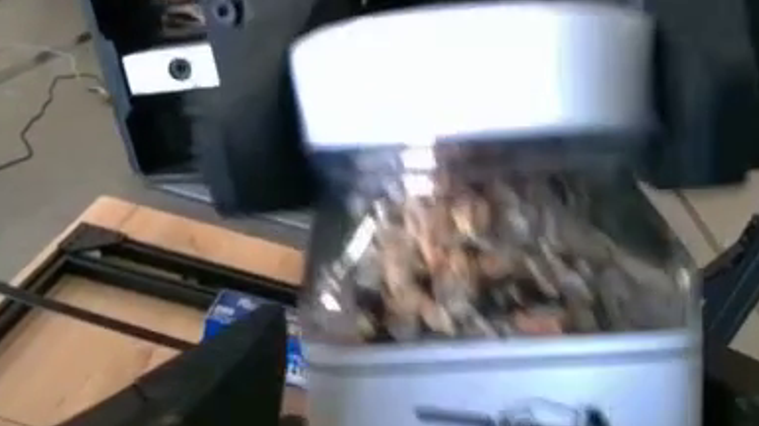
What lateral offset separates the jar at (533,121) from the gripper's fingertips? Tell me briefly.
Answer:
Something like 0.3 inches right.
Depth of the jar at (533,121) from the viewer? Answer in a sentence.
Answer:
I'd estimate 3.0 inches.
